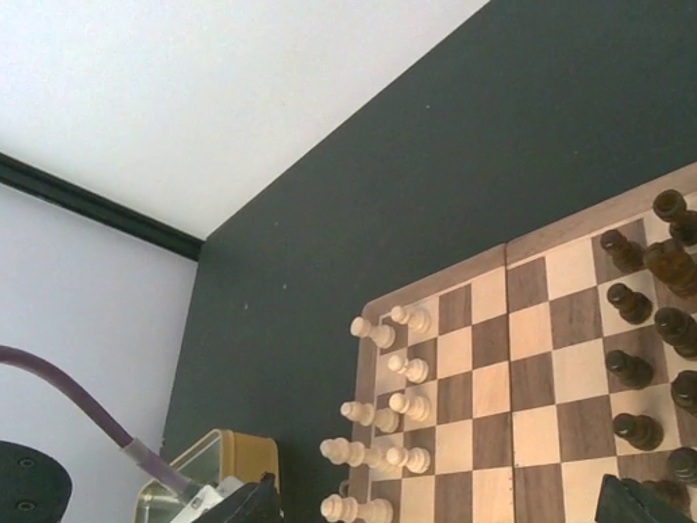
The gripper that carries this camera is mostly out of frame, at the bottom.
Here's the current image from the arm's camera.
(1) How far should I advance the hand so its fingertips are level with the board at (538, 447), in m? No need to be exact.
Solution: about 0.15 meters
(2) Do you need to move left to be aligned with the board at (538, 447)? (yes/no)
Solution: no
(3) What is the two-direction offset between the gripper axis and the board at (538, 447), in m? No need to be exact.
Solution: right by 0.05 meters; down by 0.11 meters
